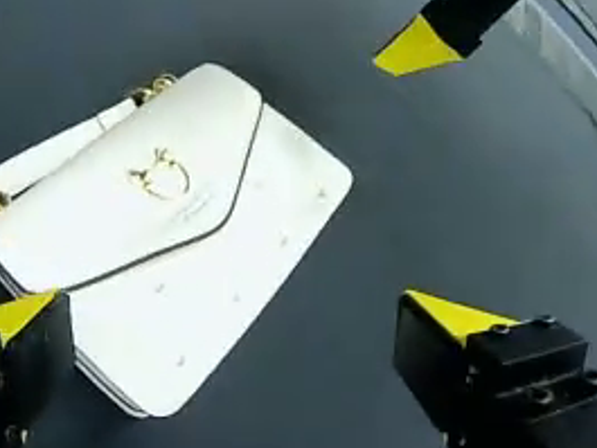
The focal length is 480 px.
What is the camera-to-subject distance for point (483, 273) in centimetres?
44.9

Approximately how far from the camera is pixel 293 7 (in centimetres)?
45.9

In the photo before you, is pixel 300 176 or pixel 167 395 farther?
pixel 300 176

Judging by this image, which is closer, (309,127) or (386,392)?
(386,392)

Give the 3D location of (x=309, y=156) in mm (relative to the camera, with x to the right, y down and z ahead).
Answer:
(8, -44, 314)

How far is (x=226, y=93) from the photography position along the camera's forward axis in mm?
306

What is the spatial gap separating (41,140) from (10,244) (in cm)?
10.6

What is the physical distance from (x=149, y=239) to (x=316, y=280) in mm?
148

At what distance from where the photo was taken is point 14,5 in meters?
0.301

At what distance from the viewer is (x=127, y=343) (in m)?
0.213

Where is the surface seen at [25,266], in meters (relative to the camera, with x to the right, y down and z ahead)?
(-0.129, 0.025, 0.203)

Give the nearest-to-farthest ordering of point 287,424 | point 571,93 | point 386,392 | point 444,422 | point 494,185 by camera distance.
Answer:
point 444,422, point 287,424, point 386,392, point 494,185, point 571,93

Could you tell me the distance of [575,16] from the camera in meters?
1.065

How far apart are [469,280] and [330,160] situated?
0.681 feet

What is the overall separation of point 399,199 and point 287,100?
135 millimetres

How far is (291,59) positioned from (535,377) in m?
0.397

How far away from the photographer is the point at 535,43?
2.539 ft

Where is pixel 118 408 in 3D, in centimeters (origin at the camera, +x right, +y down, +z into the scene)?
(-10.0, 11.3, 25.2)

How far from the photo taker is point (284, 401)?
306 millimetres

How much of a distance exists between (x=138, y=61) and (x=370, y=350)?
28.6cm

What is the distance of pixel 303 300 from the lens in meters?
0.341

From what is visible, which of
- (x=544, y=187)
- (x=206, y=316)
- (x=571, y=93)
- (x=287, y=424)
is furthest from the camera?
(x=571, y=93)

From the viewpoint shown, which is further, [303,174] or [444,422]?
[303,174]
